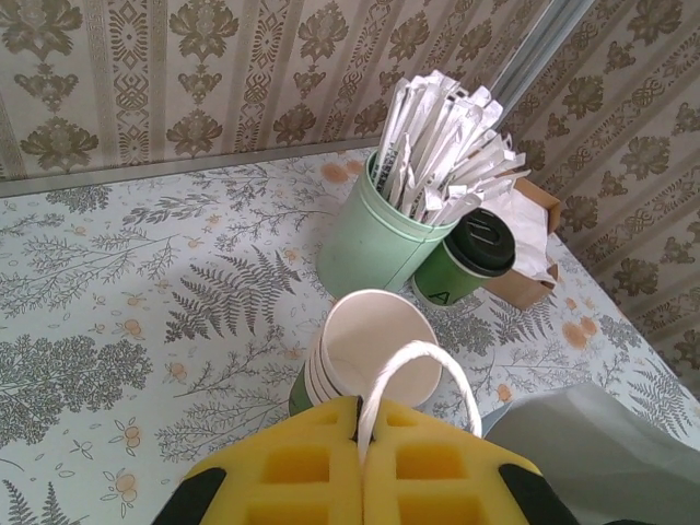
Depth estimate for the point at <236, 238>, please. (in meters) About 0.486 meters.
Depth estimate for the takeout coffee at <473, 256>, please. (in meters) About 0.441 meters.
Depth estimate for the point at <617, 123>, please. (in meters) About 0.671 meters.
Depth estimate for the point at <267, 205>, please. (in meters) About 0.532 meters.
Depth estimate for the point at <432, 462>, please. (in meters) About 0.071 meters.
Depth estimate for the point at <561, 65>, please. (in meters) About 0.718 meters.
